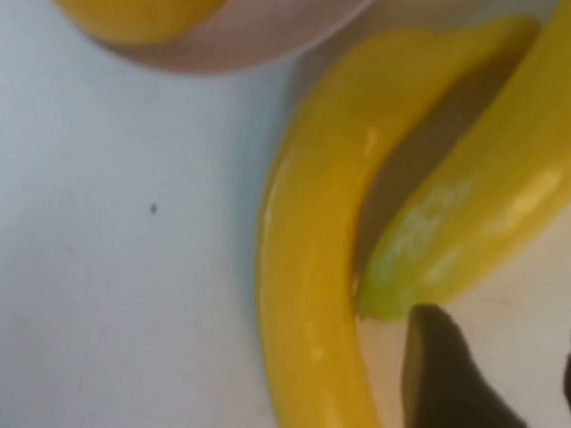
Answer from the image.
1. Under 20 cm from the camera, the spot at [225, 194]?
nope
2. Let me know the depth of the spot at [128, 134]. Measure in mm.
Maybe 284 mm.
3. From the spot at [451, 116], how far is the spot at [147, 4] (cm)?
Close to 11.6 cm.
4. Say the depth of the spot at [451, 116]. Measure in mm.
Roughly 229 mm from the viewpoint.
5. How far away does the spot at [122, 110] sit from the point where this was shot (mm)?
Roughly 284 mm.
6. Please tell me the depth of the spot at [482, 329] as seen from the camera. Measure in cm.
Somewhere near 23.2 cm.
